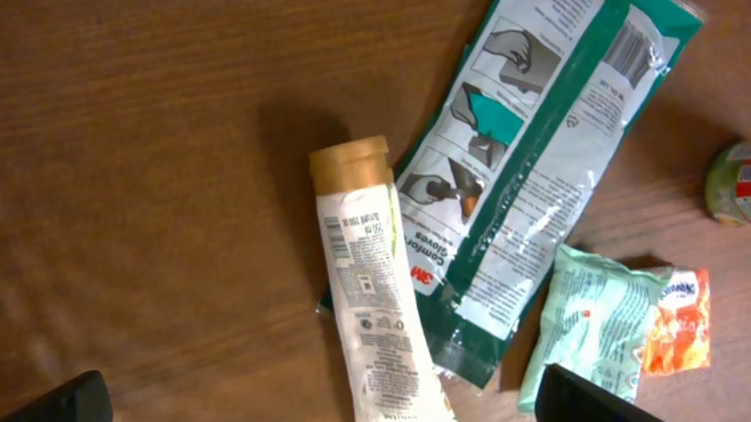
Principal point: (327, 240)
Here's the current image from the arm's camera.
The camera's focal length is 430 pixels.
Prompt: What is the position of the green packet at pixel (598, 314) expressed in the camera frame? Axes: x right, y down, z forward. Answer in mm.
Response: (185, 51, 292)

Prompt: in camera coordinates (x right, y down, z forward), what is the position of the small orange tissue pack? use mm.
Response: (259, 74, 314)

